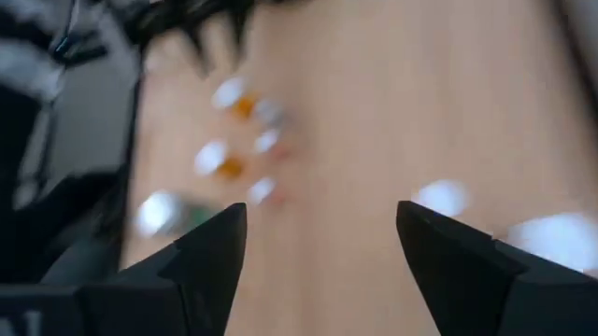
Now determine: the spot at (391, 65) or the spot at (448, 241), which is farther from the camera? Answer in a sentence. Given the spot at (391, 65) and the spot at (448, 241), the farther one from the lens is the spot at (391, 65).
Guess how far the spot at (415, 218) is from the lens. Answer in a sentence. Looking through the camera, the spot at (415, 218) is about 3.8 in away.
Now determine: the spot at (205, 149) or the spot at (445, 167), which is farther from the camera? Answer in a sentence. Of the two, the spot at (205, 149) and the spot at (445, 167), the farther is the spot at (205, 149).
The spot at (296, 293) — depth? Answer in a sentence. Relative to the camera, the spot at (296, 293) sits at a depth of 16.8 in.
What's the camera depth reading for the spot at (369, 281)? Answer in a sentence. The depth of the spot at (369, 281) is 15.6 in.
